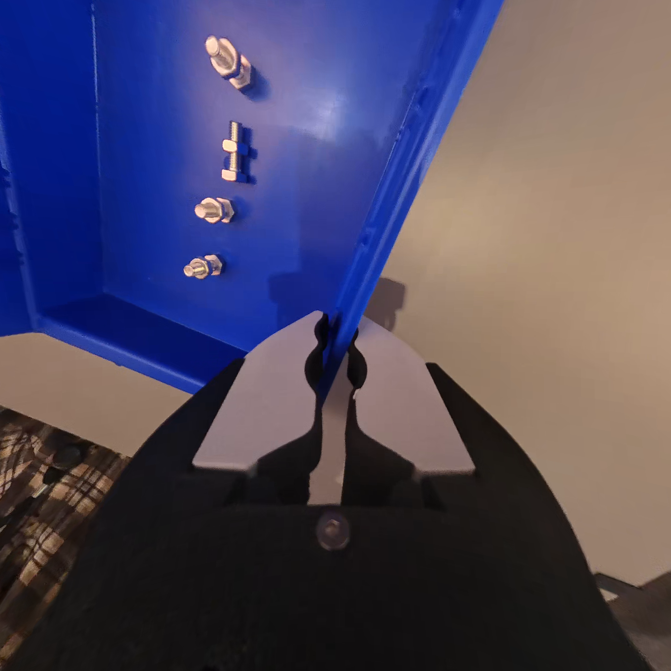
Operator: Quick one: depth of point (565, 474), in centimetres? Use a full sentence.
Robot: The estimated depth of point (565, 474) from the camera is 23.6 centimetres.
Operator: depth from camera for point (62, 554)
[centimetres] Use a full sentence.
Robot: Along the camera's viewing axis, point (62, 554) is 34.5 centimetres out.
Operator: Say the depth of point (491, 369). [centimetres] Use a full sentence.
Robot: Point (491, 369) sits 20.9 centimetres from the camera.
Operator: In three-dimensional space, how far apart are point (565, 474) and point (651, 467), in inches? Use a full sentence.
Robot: The Euclidean distance from point (565, 474) to point (651, 467) measures 2.2 inches.
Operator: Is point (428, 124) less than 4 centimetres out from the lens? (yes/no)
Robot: No
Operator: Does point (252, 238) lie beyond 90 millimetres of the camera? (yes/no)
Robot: Yes
